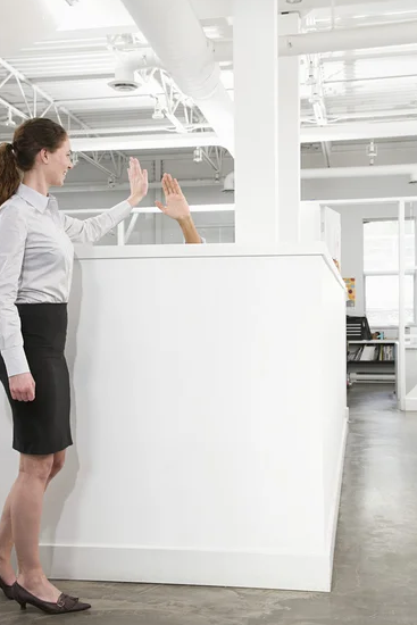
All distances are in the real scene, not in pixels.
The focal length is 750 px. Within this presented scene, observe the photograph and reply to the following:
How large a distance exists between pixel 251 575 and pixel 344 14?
223 inches

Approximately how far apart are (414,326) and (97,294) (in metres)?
6.44

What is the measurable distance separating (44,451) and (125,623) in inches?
22.4

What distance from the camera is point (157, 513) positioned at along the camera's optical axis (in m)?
2.66

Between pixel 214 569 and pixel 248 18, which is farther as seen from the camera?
pixel 248 18

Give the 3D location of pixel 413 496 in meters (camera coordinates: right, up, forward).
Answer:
(1.11, -0.99, 4.07)

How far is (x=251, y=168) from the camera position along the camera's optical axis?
10.7 ft

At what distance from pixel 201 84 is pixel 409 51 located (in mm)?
3958

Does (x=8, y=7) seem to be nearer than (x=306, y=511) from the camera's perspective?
No

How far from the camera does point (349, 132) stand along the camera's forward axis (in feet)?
29.5

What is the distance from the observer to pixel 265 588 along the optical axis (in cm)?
256

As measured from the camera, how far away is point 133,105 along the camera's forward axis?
10280 mm

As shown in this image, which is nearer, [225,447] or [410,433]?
[225,447]

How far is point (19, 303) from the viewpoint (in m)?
2.31

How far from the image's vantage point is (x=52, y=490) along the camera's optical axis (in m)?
2.71

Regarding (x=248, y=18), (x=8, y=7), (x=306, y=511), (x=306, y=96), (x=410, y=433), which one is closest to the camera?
(x=306, y=511)

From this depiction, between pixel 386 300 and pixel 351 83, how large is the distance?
4.67 meters

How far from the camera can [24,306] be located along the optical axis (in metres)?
2.30

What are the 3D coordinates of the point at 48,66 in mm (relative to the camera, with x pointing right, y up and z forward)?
(-1817, 2789, 8550)

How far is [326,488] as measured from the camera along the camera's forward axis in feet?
9.00

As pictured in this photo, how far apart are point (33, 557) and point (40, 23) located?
351 cm

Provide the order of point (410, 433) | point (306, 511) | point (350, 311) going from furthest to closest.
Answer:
point (350, 311)
point (410, 433)
point (306, 511)

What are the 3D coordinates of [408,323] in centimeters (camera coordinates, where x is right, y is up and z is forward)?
(229, -12, 861)
